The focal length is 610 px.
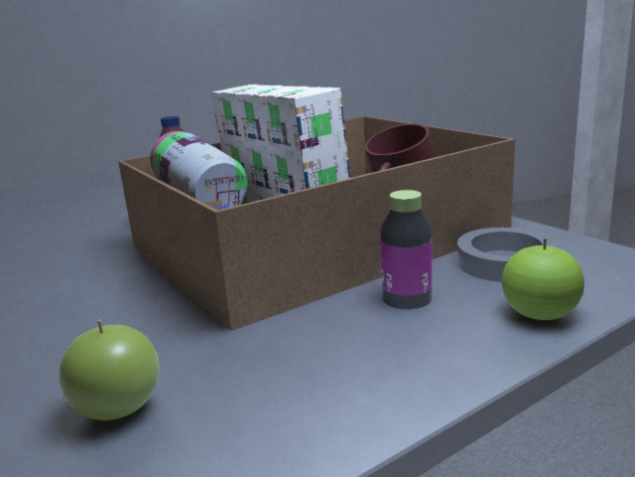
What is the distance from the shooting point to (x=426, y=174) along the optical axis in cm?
67.2

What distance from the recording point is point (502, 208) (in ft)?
2.495

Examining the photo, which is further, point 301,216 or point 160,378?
point 301,216

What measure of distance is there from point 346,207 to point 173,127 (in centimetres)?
47.3

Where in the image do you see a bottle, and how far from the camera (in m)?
[406, 252], 0.579 m

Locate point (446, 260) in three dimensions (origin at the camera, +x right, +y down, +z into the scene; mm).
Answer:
(151, 26, 707)

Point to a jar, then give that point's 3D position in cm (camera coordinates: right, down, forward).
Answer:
(198, 170), at (-12.9, -7.4, 66.0)

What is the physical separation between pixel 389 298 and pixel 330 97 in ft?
0.733

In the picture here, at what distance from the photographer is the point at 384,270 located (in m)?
0.602

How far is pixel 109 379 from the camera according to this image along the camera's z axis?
0.429m

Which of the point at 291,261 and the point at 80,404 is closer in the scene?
the point at 80,404

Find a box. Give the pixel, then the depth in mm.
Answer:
(283, 136), 668 mm

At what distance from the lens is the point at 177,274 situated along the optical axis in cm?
68.4

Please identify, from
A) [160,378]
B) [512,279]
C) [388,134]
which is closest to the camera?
[160,378]

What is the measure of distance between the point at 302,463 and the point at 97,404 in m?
0.153

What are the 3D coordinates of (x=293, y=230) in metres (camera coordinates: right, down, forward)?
(-0.024, -0.008, 0.592)

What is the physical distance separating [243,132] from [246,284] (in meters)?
0.244

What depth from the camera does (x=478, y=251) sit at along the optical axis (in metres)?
0.663

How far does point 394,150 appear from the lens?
828mm

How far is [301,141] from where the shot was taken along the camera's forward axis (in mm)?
643
